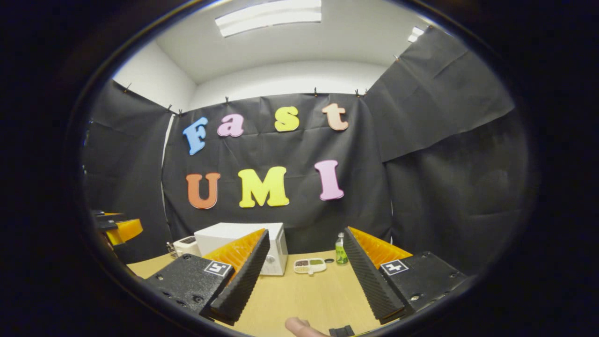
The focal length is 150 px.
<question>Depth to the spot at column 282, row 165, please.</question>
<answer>1038 mm.</answer>
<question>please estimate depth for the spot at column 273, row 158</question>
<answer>1043 mm.</answer>
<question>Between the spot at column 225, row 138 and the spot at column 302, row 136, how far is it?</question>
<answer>593 mm.</answer>
